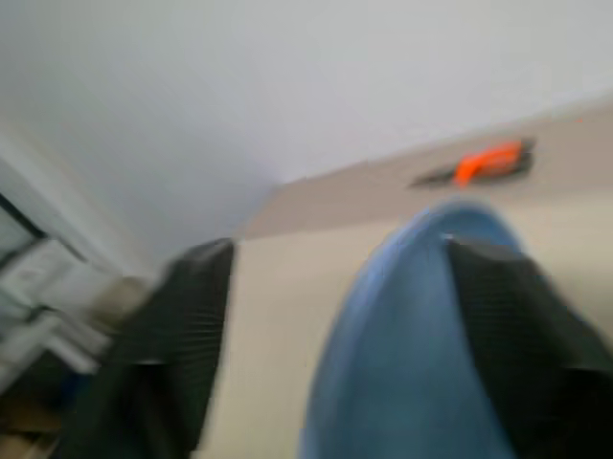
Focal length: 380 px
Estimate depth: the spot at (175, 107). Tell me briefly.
84.7 cm.

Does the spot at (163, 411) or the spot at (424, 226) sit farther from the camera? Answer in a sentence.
The more distant is the spot at (424, 226).

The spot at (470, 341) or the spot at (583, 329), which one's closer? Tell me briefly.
Should be the spot at (583, 329).

